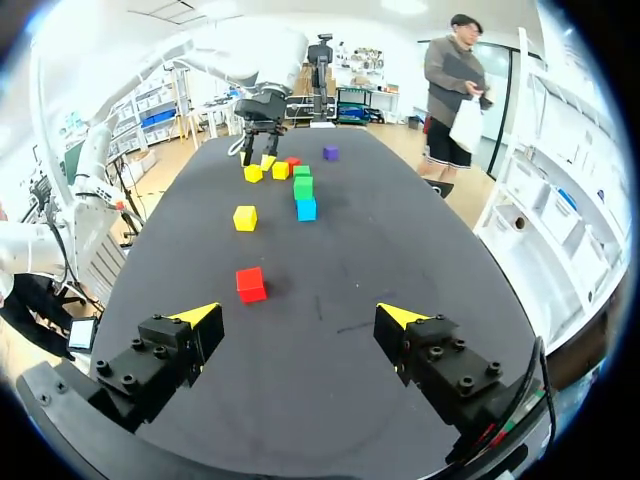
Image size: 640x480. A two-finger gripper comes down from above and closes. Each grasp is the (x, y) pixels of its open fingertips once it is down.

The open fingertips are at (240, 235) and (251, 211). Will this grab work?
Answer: Yes

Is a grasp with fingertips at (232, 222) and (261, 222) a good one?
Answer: Yes

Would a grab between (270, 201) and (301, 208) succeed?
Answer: No

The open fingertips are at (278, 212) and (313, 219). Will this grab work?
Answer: No

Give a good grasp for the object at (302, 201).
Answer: [[288, 200], [319, 197]]

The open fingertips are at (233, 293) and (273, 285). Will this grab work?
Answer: Yes

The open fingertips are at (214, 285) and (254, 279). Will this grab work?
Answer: No

